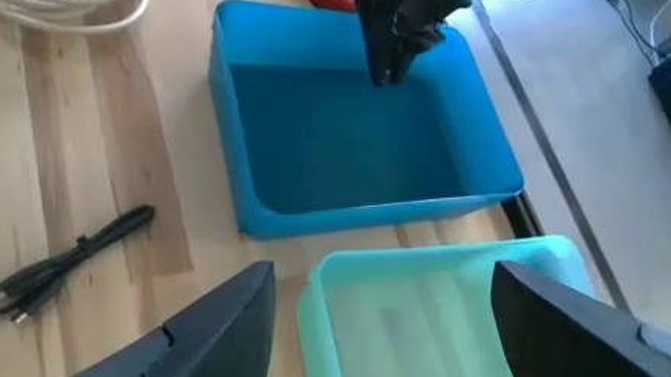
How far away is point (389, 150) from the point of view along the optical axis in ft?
1.590

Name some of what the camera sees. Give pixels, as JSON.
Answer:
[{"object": "black cable", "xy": [68, 262]}]

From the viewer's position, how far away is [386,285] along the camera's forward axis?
1.374 ft

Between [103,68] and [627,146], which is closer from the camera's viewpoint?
[103,68]

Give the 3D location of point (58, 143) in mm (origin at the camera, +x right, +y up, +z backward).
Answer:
(-200, 32, -362)

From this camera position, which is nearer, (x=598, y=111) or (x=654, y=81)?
(x=598, y=111)

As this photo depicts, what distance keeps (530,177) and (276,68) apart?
5.350ft

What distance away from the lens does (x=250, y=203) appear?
1.125ft

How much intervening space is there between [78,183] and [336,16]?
251 mm

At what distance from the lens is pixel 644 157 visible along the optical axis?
226.9cm

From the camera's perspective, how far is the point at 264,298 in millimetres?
90

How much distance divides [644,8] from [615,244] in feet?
6.151

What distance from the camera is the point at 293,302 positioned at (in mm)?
382

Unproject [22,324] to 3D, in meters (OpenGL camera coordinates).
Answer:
(-0.192, -0.083, -0.305)

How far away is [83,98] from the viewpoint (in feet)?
1.259

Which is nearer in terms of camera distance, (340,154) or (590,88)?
(340,154)

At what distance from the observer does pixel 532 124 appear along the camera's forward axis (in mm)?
2035

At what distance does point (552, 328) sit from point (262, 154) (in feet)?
1.194
